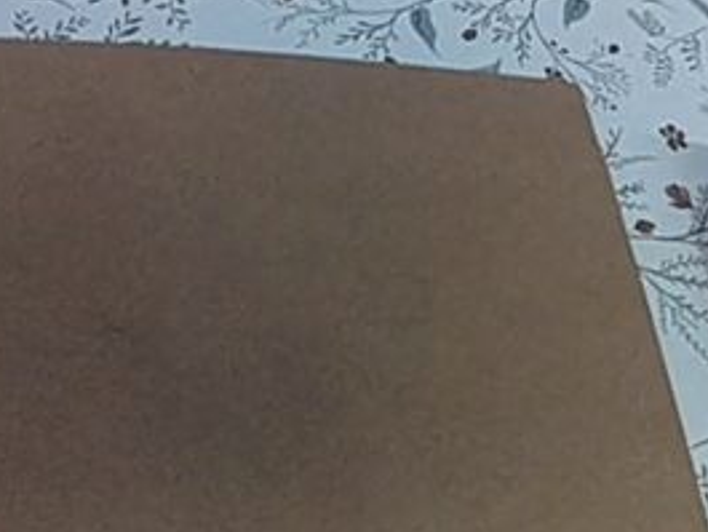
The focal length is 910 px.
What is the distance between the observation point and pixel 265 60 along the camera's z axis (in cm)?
40.7

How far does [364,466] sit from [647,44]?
1.005ft

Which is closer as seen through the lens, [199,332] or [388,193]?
[199,332]

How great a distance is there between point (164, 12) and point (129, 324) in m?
0.16

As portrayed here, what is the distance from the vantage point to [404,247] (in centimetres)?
37.3

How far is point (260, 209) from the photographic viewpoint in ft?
1.20

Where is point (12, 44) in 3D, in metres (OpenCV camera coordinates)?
(-0.152, -0.095, 0.375)

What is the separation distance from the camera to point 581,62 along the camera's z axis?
46.3cm

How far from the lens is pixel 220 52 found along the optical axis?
0.40m

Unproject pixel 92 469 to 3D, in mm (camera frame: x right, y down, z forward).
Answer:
(-90, 68, 297)

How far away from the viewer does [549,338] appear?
0.37 meters

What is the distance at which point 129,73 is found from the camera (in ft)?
1.26

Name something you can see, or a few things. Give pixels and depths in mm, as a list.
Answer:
- board (279, 445): 317 mm

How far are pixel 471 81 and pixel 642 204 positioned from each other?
102 mm

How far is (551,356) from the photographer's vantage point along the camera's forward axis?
361 mm

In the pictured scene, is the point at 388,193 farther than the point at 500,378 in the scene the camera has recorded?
Yes

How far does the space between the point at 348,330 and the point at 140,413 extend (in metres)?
0.09

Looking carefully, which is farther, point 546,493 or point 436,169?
point 436,169
